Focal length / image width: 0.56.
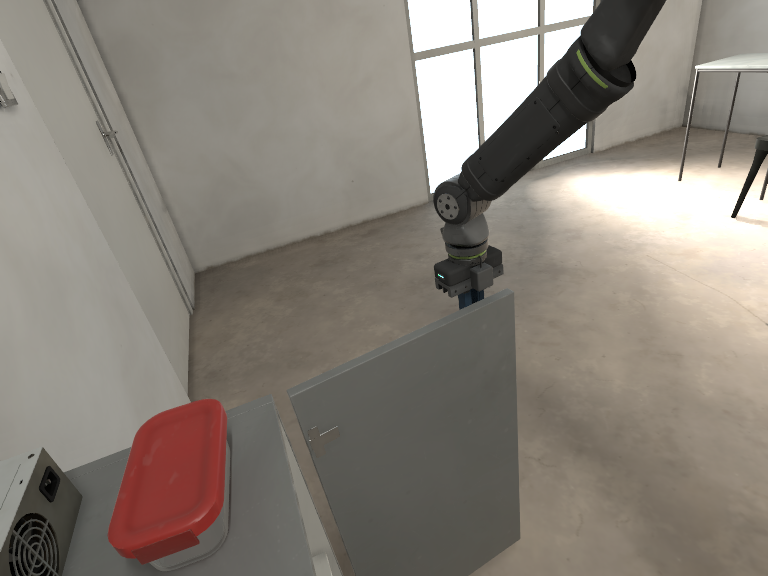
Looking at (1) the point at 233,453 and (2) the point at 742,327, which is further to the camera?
(2) the point at 742,327

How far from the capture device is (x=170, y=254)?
2437 mm

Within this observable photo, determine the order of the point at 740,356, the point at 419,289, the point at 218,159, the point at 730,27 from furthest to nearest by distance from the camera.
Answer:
the point at 730,27 → the point at 218,159 → the point at 419,289 → the point at 740,356

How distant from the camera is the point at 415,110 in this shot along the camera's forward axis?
3.130 m

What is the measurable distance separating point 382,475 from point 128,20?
2.740 meters

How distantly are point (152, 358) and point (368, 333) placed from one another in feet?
3.024

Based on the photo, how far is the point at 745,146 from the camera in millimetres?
3378

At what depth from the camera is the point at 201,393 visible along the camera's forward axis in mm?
1915

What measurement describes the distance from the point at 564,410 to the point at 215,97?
2.531m

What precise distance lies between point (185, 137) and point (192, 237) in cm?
63.6

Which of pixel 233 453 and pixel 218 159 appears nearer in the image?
pixel 233 453

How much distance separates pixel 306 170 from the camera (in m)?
3.031

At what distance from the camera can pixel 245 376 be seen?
6.450 feet

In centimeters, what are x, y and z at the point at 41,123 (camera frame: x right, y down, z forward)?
(-96.6, -46.4, 124.9)

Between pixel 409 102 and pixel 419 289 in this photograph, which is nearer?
pixel 419 289

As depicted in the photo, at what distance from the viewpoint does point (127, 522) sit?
39.8 centimetres

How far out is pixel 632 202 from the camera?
285.3 centimetres

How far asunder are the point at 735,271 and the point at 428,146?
208.1cm

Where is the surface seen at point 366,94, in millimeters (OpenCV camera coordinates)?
(-117, -1296, 2965)

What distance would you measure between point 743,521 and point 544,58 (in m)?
3.273

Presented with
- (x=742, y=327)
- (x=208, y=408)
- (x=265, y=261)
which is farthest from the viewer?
(x=265, y=261)

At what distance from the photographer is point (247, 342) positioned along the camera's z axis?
2199 mm

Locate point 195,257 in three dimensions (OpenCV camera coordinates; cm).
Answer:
(-128.0, -20.7, 300.7)
